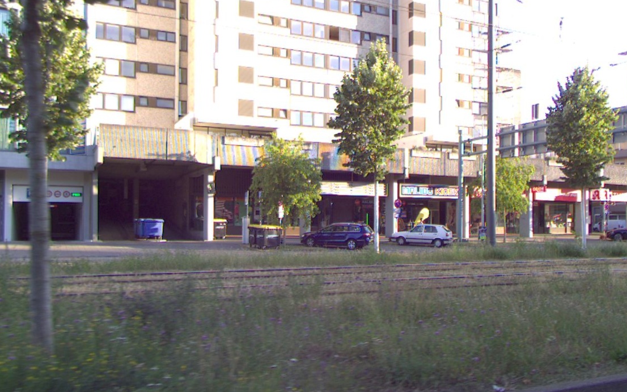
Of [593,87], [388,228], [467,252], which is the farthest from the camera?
[388,228]

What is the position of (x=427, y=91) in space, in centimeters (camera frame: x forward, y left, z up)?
(5667, -1157, 1014)

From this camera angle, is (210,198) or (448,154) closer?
(210,198)

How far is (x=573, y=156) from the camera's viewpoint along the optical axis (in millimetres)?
22061

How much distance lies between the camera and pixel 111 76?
45743 mm

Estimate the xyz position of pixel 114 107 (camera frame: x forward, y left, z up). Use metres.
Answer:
(45.73, 16.31, 6.97)

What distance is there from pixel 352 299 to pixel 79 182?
33.2 m

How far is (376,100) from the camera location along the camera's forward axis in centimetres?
1774

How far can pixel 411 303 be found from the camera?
6.96 metres

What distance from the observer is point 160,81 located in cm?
4752

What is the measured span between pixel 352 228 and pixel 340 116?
15805mm

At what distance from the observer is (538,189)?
50507 mm

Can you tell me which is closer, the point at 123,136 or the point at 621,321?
the point at 621,321

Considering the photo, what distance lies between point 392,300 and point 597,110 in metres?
18.8

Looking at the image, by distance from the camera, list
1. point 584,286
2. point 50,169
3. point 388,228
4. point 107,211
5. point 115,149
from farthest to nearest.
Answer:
1. point 107,211
2. point 388,228
3. point 50,169
4. point 115,149
5. point 584,286

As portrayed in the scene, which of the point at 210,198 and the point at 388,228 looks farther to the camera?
the point at 388,228

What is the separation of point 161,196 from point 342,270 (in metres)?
41.8

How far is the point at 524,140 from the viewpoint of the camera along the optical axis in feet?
112

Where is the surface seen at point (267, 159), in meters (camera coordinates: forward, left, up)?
(33.61, 2.73, 2.14)

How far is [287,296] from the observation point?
24.6 ft

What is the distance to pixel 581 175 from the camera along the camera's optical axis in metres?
22.2

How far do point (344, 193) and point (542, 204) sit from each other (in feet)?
99.6

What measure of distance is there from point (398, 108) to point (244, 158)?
19695mm
